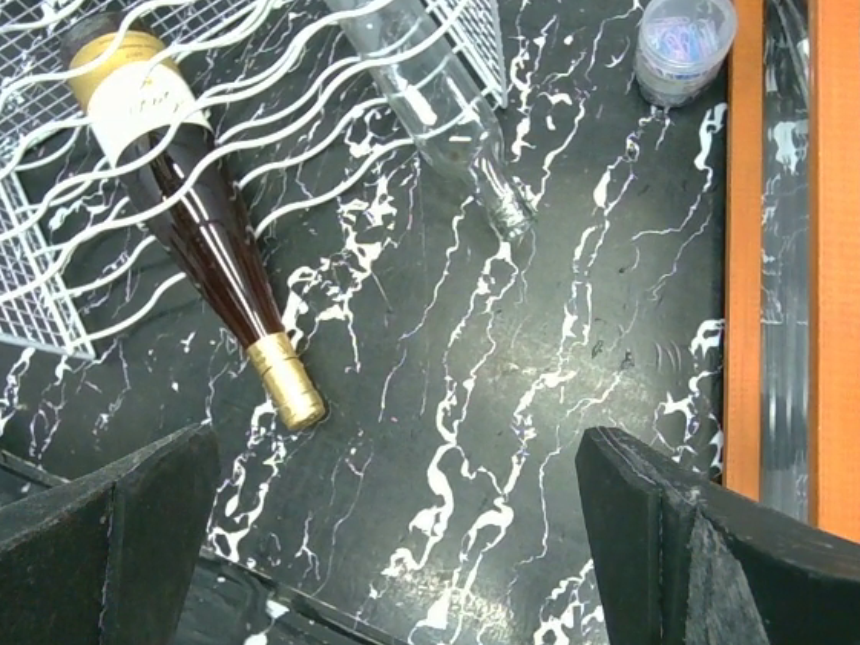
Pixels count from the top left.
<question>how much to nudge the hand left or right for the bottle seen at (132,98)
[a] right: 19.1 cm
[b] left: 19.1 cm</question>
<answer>[b] left: 19.1 cm</answer>
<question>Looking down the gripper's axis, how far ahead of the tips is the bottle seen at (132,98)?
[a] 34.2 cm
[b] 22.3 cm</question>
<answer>[a] 34.2 cm</answer>
